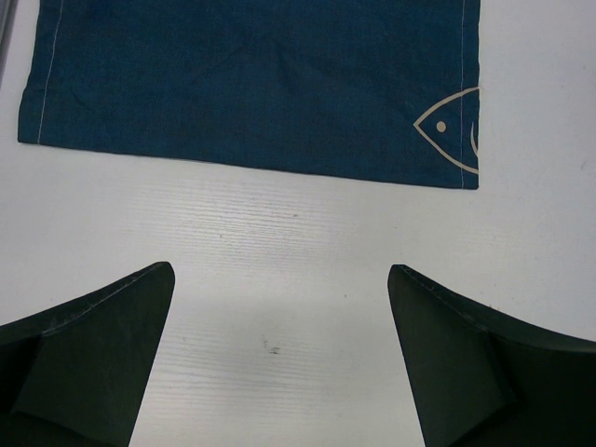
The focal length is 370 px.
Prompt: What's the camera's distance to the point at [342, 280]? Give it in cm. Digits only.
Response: 35.5

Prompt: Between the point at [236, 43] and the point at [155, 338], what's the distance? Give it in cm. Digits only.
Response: 33.0

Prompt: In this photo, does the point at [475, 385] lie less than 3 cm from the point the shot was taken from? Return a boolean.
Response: False

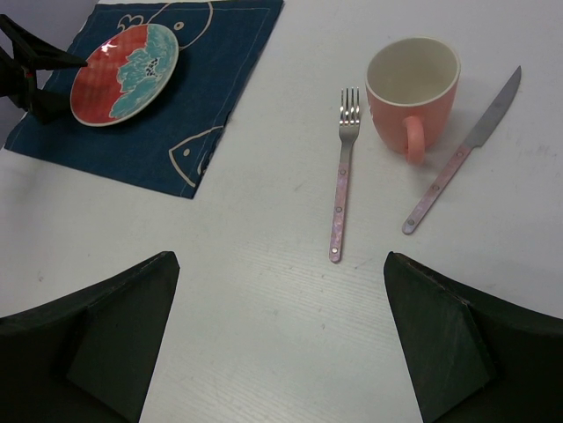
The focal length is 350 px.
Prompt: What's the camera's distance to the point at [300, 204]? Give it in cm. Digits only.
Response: 40.6

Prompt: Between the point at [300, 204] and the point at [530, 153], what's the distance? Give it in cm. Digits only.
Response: 24.2

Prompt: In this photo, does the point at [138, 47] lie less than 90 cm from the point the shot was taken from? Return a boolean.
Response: True

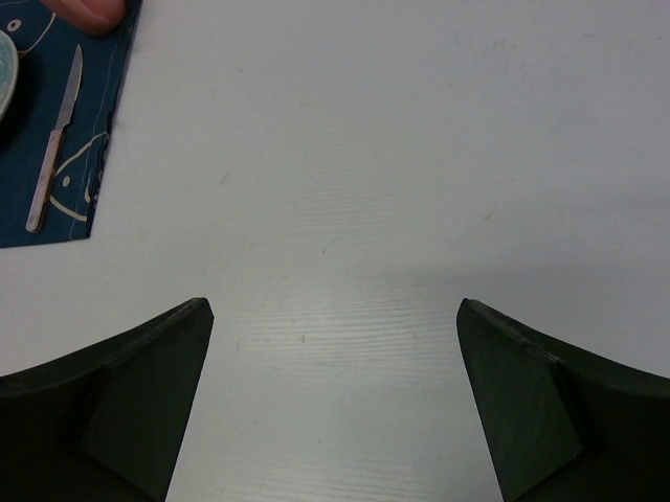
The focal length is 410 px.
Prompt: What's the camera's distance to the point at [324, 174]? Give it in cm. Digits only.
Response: 33.6

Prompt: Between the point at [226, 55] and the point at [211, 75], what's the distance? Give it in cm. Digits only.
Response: 2.6

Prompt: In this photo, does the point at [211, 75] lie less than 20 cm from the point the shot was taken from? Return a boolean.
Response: False

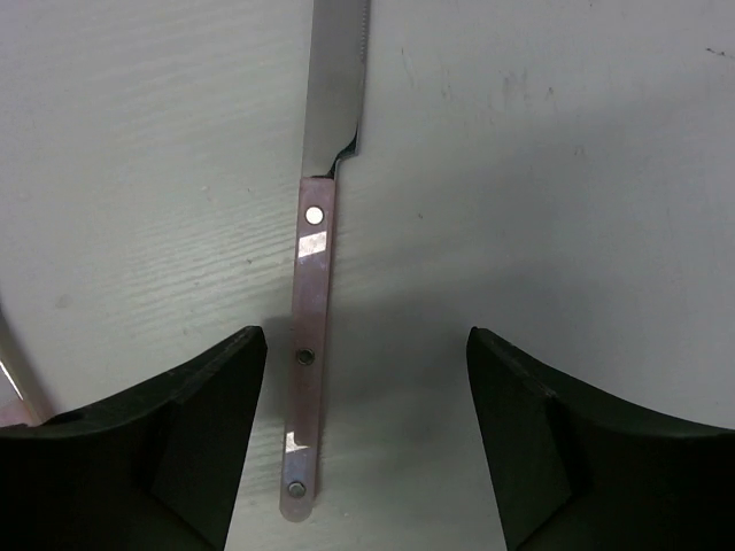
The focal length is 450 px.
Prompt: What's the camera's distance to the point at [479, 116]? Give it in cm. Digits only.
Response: 14.7

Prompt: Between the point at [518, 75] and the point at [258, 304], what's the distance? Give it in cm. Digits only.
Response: 11.4

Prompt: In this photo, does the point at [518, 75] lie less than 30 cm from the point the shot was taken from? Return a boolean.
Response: True

